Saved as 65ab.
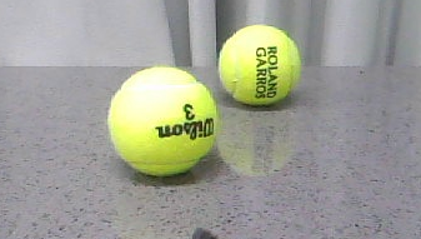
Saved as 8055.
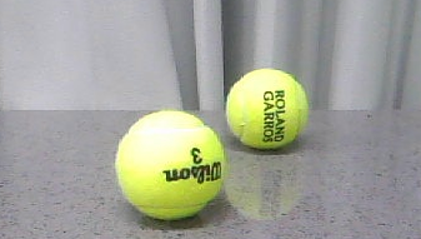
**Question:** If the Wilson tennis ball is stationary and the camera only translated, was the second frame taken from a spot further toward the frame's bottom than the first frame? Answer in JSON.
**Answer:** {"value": "no"}

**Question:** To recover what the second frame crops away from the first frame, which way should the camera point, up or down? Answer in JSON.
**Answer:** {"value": "down"}

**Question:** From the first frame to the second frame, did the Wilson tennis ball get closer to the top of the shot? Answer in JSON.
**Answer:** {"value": "no"}

